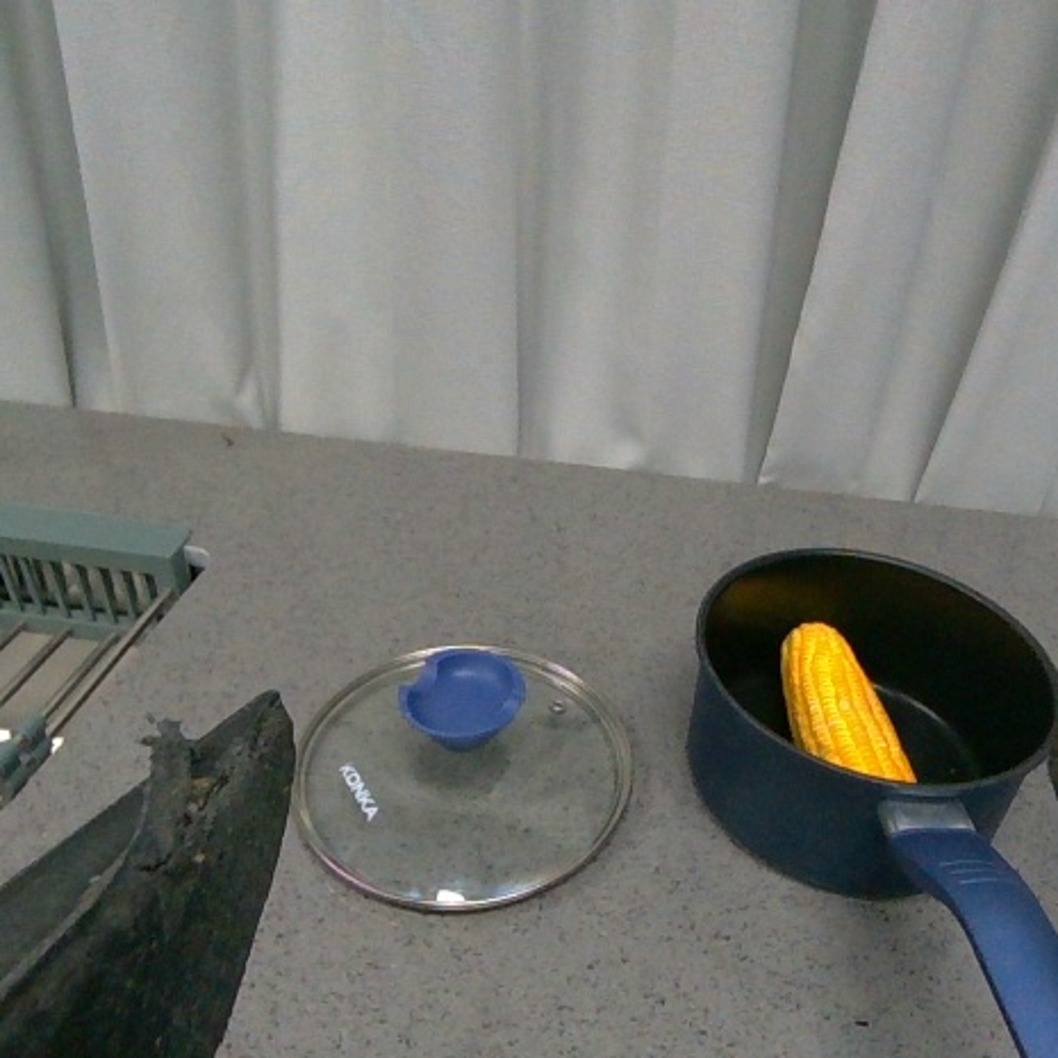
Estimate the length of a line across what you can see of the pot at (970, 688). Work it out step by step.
Real span ≈ 12.9 cm
Edge pixels: (876, 897), (1057, 675)
Span in pixels = √((1057 − 876)² + (897 − 675)²) = 286 px
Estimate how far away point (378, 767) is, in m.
0.457
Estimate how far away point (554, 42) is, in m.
0.587
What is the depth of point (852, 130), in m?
0.564
